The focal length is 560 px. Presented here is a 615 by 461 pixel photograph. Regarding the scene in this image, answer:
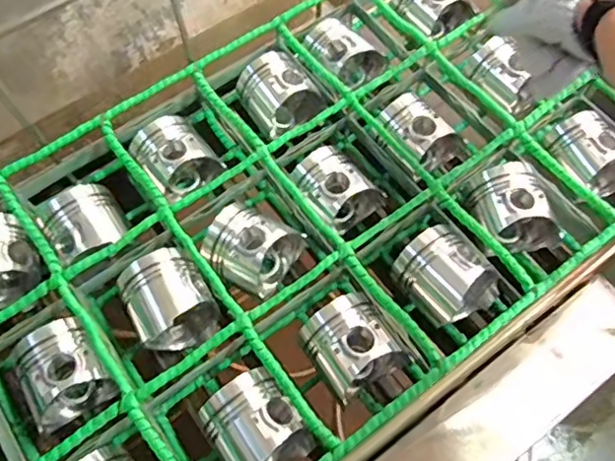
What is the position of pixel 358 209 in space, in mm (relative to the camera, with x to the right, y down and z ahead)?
(65, -27, 709)

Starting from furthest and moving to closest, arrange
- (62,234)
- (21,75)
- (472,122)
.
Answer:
(21,75)
(472,122)
(62,234)

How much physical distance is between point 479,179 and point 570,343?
20.9 centimetres

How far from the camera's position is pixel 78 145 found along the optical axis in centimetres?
72.3

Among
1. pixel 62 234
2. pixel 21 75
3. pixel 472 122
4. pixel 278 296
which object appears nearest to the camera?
pixel 278 296

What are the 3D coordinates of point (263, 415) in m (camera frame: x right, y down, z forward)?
(-0.042, 0.175, 0.529)

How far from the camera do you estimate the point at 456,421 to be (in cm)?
57.7

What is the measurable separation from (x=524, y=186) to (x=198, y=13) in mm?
1038

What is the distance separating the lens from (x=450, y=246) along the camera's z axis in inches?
24.19

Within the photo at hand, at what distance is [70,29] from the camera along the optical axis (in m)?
1.183

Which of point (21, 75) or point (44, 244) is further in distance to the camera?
point (21, 75)

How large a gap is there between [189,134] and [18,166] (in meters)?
0.197

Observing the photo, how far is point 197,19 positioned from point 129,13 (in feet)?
0.610

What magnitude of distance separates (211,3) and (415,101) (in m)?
0.883

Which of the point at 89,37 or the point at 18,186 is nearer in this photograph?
the point at 18,186

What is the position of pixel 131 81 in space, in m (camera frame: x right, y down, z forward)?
(-0.233, -0.198, 0.737)

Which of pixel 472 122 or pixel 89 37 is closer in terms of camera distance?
pixel 472 122

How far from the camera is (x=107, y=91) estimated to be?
742 millimetres

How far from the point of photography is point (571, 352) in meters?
0.598

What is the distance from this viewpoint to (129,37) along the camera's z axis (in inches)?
51.48

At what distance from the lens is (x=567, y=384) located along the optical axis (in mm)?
583

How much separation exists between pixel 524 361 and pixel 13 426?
22.13 inches

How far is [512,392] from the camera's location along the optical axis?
0.587m
